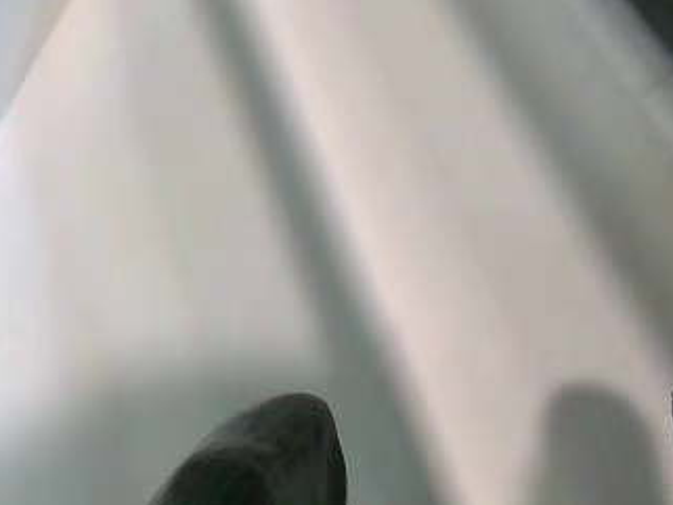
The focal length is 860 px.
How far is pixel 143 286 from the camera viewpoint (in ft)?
0.510

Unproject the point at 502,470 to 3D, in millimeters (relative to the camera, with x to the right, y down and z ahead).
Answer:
(24, 32, 120)

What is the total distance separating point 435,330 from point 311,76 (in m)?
0.061

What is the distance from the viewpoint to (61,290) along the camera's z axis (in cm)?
15.9

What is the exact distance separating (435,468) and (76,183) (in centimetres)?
9.1

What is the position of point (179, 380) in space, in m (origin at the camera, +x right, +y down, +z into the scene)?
(-0.026, 0.021, 0.143)

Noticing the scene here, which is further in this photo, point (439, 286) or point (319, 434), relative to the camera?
point (439, 286)

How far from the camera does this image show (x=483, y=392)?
5.00 inches

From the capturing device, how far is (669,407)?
118 mm

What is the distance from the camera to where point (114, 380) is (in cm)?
14.7

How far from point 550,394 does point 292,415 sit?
47 mm

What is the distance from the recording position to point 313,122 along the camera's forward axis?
164 millimetres

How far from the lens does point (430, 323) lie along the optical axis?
0.445ft

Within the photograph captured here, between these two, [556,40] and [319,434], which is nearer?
[319,434]

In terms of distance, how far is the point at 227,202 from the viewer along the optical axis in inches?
6.29

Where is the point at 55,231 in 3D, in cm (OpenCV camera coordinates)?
(-5.2, -0.3, 16.6)

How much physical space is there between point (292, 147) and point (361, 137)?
0.013 meters

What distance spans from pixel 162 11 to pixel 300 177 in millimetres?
54

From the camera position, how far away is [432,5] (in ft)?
0.548

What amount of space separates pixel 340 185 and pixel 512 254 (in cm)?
3.5

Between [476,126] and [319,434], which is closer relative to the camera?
[319,434]
